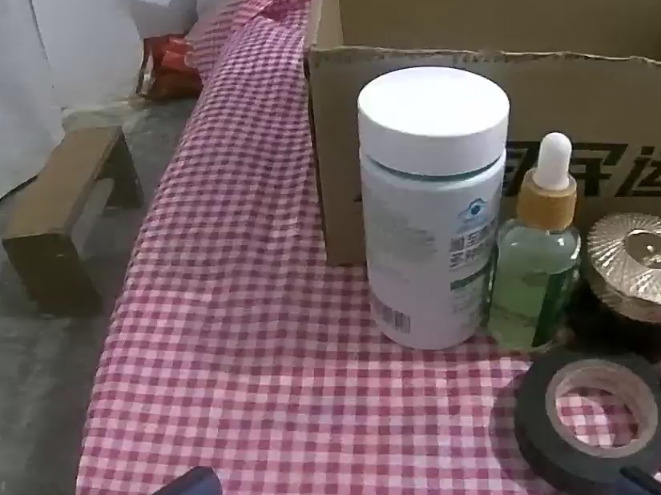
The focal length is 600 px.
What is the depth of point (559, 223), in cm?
21.3
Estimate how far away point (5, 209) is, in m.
1.085
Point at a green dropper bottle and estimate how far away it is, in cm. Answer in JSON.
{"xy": [534, 267], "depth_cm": 22.3}
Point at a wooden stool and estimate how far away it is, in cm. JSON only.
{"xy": [69, 219], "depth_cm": 78.6}
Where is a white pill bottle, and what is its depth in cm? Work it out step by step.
Position in the image: (429, 208)
Opposite edges: (363, 210), (500, 206)
Size in the image = √((500 − 363)² + (210 − 206)²) = 137 px
True size ≈ 4.9 cm
Distance = focal length × true size / size in the image = 600 × 4.9 / 137 = 21.5 cm
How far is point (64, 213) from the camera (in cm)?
79.0
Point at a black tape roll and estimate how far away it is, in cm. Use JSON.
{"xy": [594, 419], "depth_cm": 23.1}
